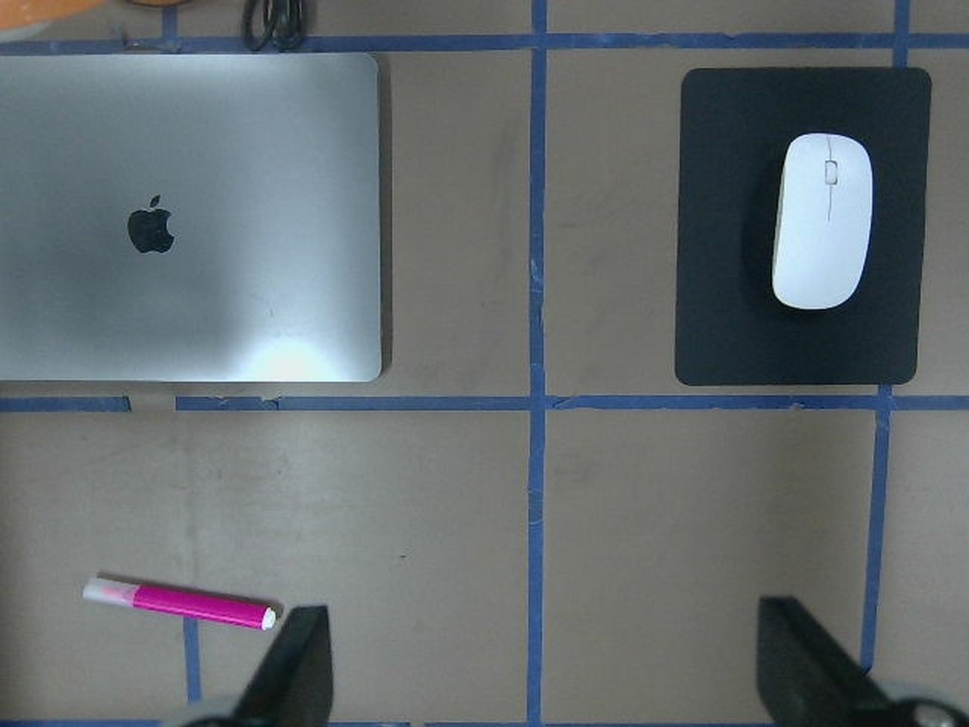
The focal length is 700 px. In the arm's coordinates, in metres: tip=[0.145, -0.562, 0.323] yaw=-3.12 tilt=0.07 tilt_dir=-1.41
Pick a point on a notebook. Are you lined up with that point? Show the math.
Notebook: at (190, 212)
Going straight down, the gripper lands at: (511, 430)
Offset right in the image ≈ -0.208 m
Offset up in the image ≈ 0.150 m
Image right, in the arm's axes = (cos(yaw), sin(yaw)) = (cos(-3.12), sin(-3.12)) = (-1.000, -0.022)
Image up, in the arm's axes = (-sin(yaw), cos(yaw)) = (0.022, -1.000)
Move = offset right × image right + offset up × image up = -0.208 × (-1.000, -0.022) + 0.150 × (0.022, -1.000) = (0.211, -0.145) m
Target = tip + move = (0.145, -0.562) + (0.211, -0.145) = (0.356, -0.707) m
Distance to move = √(0.211² + (-0.145)²) = 0.256 m
Lined up (within 0.02 m)? 0.256 ≥ 0.02, so no
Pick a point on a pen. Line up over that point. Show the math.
Pen: at (180, 600)
Going straight down, the gripper lands at: (511, 430)
Offset right in the image ≈ -0.233 m
Offset up in the image ≈ -0.115 m
Image right, in the arm's axes = (cos(yaw), sin(yaw)) = (cos(-3.12), sin(-3.12)) = (-1.000, -0.022)
Image up, in the arm's axes = (-sin(yaw), cos(yaw)) = (0.022, -1.000)
Move = offset right × image right + offset up × image up = -0.233 × (-1.000, -0.022) + (-0.115) × (0.022, -1.000) = (0.230, 0.120) m
Target = tip + move = (0.145, -0.562) + (0.230, 0.120) = (0.375, -0.442) m
Distance to move = √(0.230² + 0.120²) = 0.259 m
Lined up already (within 0.02 m)? 0.259 ≥ 0.02, so no
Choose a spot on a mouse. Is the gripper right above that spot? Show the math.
Mouse: at (821, 221)
Going straight down, the gripper lands at: (511, 430)
Offset right in the image ≈ 0.195 m
Offset up in the image ≈ 0.132 m
Image right, in the arm's axes = (cos(yaw), sin(yaw)) = (cos(-3.12), sin(-3.12)) = (-1.000, -0.022)
Image up, in the arm's axes = (-sin(yaw), cos(yaw)) = (0.022, -1.000)
Move = offset right × image right + offset up × image up = 0.195 × (-1.000, -0.022) + 0.132 × (0.022, -1.000) = (-0.192, -0.136) m
Target = tip + move = (0.145, -0.562) + (-0.192, -0.136) = (-0.047, -0.698) m
Distance to move = √((-0.192)² + (-0.136)²) = 0.235 m
Lined up (within 0.02 m)? 0.235 ≥ 0.02, so no
